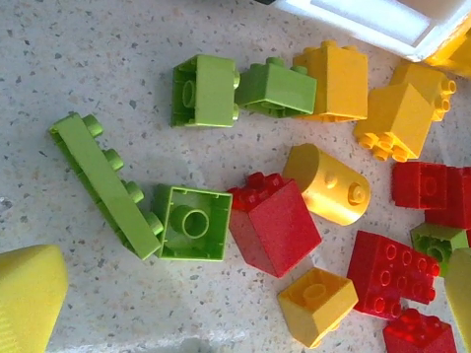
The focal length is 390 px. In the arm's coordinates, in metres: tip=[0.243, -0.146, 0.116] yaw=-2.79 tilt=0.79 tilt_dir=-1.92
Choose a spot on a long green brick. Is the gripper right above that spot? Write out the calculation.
Long green brick: pixel (106, 186)
Going straight down, the gripper lands at: (154, 225)
Offset right in the picture ≈ -0.018 m
Offset up in the picture ≈ 0.016 m
Picture right, in the arm's axes = (cos(yaw), sin(yaw)) = (cos(-2.79), sin(-2.79)) = (-0.939, -0.344)
Picture up, in the arm's axes = (-sin(yaw), cos(yaw)) = (0.344, -0.939)
Move = offset right · picture right + offset up · picture up = -0.018 · (-0.939, -0.344) + 0.016 · (0.344, -0.939) = (0.022, -0.009) m
Goal = tip + move = (0.243, -0.146) + (0.022, -0.009) = (0.265, -0.155) m
Distance to move = √(0.022² + (-0.009)²) = 0.024 m
Lined up (within 0.02 m)? 0.024 ≥ 0.02, so no
